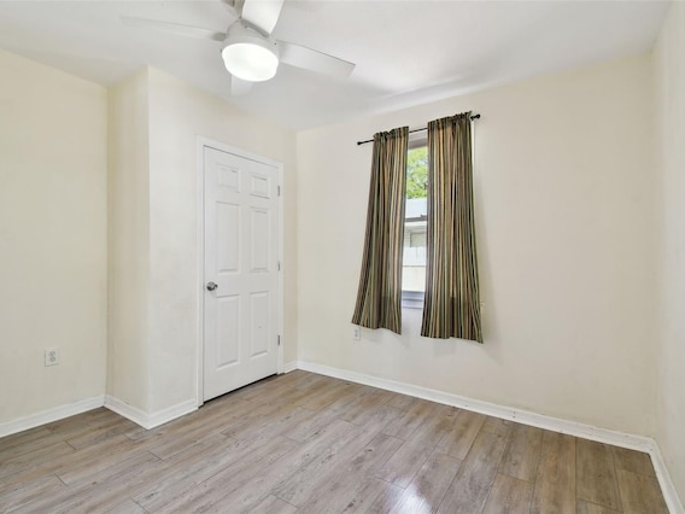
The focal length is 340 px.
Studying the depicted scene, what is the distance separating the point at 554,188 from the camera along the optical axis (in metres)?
2.37

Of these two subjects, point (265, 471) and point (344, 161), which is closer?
point (265, 471)

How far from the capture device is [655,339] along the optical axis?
81.0 inches

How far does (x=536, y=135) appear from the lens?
2446 mm

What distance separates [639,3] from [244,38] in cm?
198

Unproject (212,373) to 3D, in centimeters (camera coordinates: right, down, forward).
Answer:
(-106, 95, 280)

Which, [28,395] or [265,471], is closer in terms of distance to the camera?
[265,471]

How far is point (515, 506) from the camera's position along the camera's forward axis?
1629mm

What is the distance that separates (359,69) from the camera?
7.82 ft

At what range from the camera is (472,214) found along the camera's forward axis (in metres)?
2.60

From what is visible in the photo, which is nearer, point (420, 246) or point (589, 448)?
point (589, 448)

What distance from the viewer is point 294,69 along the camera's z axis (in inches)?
94.0

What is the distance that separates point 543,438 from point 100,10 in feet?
12.0

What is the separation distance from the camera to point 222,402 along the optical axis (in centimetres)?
278

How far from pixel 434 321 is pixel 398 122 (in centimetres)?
177

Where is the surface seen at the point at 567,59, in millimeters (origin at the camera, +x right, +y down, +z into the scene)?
(1468, -1287, 2221)

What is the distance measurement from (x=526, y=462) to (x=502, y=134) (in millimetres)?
2204

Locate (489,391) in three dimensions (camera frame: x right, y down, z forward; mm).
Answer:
(1118, 1026, 2600)

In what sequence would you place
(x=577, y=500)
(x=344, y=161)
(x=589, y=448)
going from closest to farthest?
1. (x=577, y=500)
2. (x=589, y=448)
3. (x=344, y=161)

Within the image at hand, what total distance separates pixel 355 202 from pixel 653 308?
231 cm

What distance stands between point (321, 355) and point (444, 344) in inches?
51.3

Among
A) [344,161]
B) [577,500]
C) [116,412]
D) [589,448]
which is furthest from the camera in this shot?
[344,161]

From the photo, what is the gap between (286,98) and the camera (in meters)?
2.84
